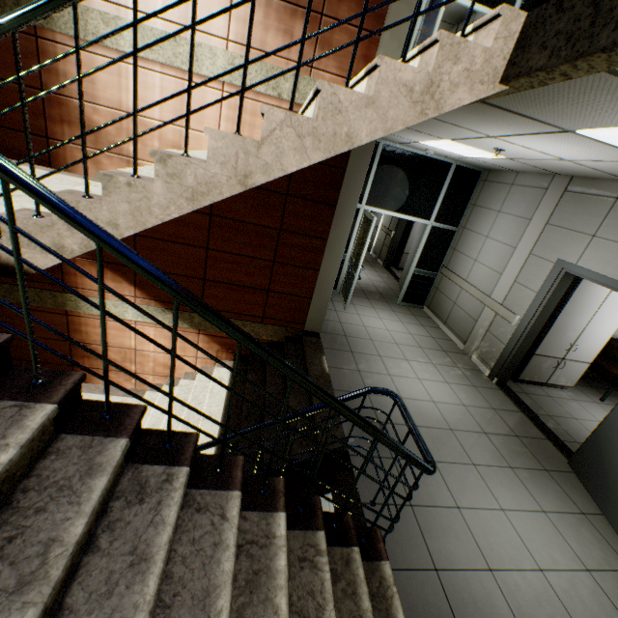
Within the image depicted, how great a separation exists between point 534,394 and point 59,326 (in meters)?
7.91

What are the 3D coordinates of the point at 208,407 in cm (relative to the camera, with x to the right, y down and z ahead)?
(-147, 142, 449)

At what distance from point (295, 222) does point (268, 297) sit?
4.23 feet

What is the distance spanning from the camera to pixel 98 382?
18.0ft

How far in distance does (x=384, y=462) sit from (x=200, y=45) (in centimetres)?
506

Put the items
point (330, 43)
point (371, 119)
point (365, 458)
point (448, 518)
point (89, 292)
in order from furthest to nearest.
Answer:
point (89, 292) → point (330, 43) → point (448, 518) → point (365, 458) → point (371, 119)

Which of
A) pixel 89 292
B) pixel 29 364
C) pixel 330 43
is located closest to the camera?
pixel 330 43

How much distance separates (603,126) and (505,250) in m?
3.64

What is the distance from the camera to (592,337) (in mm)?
5125

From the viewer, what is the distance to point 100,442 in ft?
4.69

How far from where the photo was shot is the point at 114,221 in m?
1.81

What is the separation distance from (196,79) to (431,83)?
3248mm

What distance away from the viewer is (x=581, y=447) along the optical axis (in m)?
3.72

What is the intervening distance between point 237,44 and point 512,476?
5867mm

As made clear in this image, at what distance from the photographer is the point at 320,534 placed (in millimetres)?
1965

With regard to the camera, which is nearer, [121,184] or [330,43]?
[121,184]

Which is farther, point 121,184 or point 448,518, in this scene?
point 448,518

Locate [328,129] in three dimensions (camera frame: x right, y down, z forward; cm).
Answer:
(11, -99, 171)

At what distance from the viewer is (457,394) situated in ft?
15.4

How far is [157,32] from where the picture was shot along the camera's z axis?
136 inches

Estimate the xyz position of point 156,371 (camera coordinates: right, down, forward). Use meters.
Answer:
(-2.70, 1.11, 5.49)

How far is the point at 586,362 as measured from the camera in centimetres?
537

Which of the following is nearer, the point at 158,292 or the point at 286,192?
the point at 286,192
